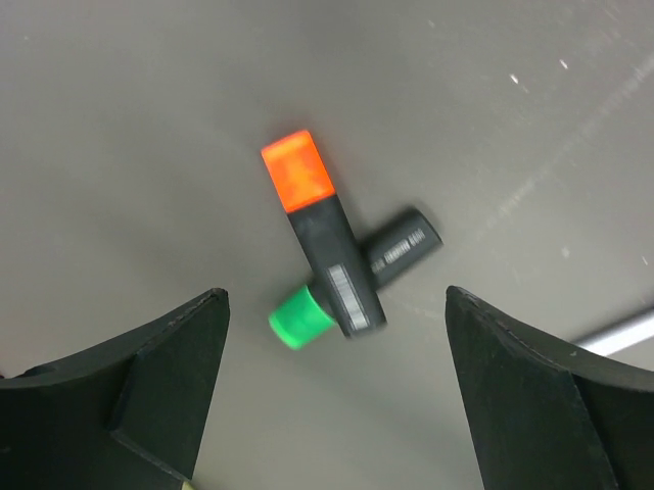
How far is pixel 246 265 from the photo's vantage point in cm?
23.1

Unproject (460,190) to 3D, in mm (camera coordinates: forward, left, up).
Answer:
(202, -65, 28)

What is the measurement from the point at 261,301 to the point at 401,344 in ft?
0.289

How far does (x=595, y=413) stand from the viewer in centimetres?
6.1

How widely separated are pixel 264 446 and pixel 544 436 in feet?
0.830

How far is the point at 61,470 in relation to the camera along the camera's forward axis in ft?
0.213

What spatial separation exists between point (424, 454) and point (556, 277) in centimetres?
15.1

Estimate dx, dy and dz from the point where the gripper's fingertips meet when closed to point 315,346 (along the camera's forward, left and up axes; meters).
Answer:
(0.099, 0.012, -0.044)

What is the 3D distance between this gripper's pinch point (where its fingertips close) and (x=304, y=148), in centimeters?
7.8

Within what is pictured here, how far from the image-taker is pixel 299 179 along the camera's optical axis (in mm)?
190

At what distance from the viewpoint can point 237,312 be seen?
0.245 m

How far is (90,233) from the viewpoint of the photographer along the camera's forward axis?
23.5cm

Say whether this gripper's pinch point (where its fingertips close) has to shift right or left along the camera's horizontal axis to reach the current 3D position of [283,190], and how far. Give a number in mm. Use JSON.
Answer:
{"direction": "left", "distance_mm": 24}

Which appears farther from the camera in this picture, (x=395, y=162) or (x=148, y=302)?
(x=148, y=302)

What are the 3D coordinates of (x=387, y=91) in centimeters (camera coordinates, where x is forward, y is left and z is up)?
(18.8, -2.6, 7.3)

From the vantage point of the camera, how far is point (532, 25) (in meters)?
0.171

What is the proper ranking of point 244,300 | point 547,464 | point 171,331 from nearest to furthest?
point 547,464, point 171,331, point 244,300

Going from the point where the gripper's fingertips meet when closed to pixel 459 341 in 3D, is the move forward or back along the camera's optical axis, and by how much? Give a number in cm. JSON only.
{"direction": "back", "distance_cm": 2.1}

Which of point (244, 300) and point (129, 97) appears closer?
point (129, 97)

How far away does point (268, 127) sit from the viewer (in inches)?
7.88

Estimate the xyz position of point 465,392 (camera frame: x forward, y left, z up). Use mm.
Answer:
(123, -41, -46)

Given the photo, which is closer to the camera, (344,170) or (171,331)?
(171,331)

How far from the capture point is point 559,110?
183 millimetres

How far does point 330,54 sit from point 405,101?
0.135 ft

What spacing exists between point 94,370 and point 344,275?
13.3 centimetres

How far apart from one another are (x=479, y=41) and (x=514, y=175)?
0.211 ft

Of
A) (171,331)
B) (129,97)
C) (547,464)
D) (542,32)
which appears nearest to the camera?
(547,464)
